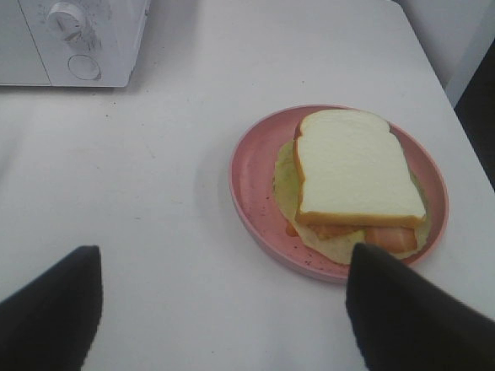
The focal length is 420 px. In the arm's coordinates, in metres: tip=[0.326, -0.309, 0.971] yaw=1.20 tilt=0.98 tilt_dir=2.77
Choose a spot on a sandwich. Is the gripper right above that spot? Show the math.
Sandwich: at (359, 176)
Spot straight below the gripper: below the picture
Gap right in the picture ≈ 0.129 m
Gap up in the picture ≈ 0.168 m
Picture right, in the arm's axes = (cos(yaw), sin(yaw)) = (cos(1.20), sin(1.20)) = (0.362, 0.932)
Picture up, in the arm's axes = (-sin(yaw), cos(yaw)) = (-0.932, 0.362)
Move = gap right · picture right + gap up · picture up = 0.129 · (0.362, 0.932) + 0.168 · (-0.932, 0.362) = (-0.110, 0.181) m
Goal = tip + move = (0.326, -0.309) + (-0.110, 0.181) = (0.216, -0.128) m
Distance to move = √((-0.110)² + 0.181²) = 0.212 m
Lined up (within 0.02 m)? 0.212 ≥ 0.02, so no
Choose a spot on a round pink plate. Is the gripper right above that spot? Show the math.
Round pink plate: at (252, 183)
Spot straight below the gripper: below the picture
Gap right in the picture ≈ 0.036 m
Gap up in the picture ≈ 0.190 m
Picture right, in the arm's axes = (cos(yaw), sin(yaw)) = (cos(1.20), sin(1.20)) = (0.362, 0.932)
Picture up, in the arm's axes = (-sin(yaw), cos(yaw)) = (-0.932, 0.362)
Move = gap right · picture right + gap up · picture up = 0.036 · (0.362, 0.932) + 0.190 · (-0.932, 0.362) = (-0.164, 0.102) m
Goal = tip + move = (0.326, -0.309) + (-0.164, 0.102) = (0.162, -0.207) m
Distance to move = √((-0.164)² + 0.102²) = 0.193 m
Lined up (within 0.02 m)? 0.193 ≥ 0.02, so no
